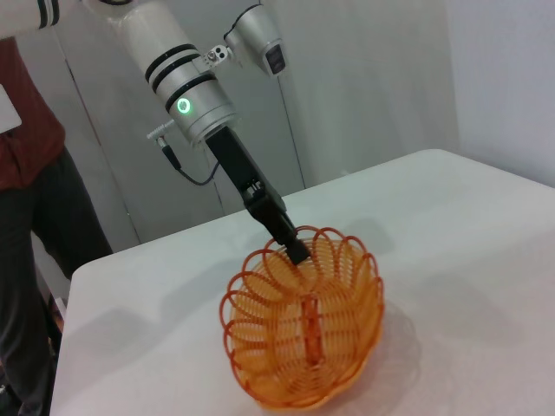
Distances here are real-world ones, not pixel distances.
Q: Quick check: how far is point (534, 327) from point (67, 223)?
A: 112.0 centimetres.
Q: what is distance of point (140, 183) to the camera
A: 221.1 centimetres.
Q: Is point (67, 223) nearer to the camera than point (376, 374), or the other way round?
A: Point (376, 374).
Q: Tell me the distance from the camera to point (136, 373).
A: 51.1 centimetres.
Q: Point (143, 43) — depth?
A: 44.9 centimetres.
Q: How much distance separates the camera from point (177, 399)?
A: 46.5 centimetres.
